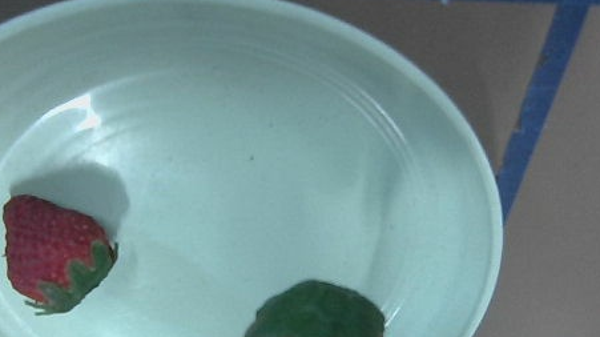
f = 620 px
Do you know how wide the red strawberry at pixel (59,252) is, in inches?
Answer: 1.4
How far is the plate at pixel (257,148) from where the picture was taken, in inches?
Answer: 7.3
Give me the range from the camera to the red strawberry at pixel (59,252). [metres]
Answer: 0.175
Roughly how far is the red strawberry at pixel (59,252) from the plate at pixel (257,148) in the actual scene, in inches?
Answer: 2.5
